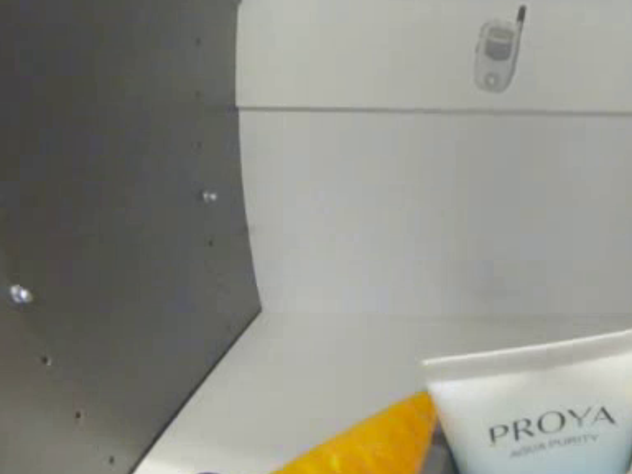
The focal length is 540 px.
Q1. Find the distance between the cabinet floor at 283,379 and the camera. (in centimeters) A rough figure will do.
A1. 32

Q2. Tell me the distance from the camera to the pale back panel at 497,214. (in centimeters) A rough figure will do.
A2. 33

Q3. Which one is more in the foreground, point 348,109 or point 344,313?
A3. point 348,109

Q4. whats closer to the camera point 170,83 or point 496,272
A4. point 170,83

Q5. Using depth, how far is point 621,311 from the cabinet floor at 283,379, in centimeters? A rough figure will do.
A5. 24

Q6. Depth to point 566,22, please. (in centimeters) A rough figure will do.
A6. 27

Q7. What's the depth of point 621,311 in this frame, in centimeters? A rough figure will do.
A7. 33

